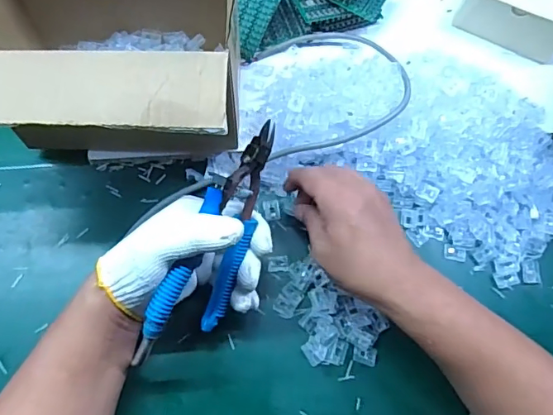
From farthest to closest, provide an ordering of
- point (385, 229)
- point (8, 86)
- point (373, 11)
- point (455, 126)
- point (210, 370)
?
point (373, 11)
point (455, 126)
point (210, 370)
point (385, 229)
point (8, 86)

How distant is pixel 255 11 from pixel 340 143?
7.32 inches

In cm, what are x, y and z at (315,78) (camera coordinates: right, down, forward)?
(4.2, -14.3, 52.5)

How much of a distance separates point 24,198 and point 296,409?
33.8 centimetres

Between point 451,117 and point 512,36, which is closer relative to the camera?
point 451,117

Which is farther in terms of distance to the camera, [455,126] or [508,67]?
[508,67]

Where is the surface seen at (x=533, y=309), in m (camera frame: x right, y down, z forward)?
(0.250, 0.097, 0.507)

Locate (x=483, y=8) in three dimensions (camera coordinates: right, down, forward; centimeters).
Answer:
(24.2, -23.5, 56.0)

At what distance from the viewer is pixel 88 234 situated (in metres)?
0.492

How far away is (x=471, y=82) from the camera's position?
0.521 meters

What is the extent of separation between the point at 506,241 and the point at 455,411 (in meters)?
0.173

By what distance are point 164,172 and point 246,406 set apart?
0.241 m

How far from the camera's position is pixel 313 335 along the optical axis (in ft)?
1.554

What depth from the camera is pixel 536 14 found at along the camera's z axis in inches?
21.30

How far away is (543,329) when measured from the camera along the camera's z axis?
0.504 meters

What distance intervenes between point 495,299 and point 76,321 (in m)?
0.391

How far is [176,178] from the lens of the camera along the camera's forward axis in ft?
1.690

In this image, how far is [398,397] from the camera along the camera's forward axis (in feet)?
1.531

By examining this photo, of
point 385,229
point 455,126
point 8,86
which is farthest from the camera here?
point 455,126

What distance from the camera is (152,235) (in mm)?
410

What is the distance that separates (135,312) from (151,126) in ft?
0.504

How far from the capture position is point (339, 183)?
421mm

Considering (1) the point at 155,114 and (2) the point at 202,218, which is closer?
(1) the point at 155,114
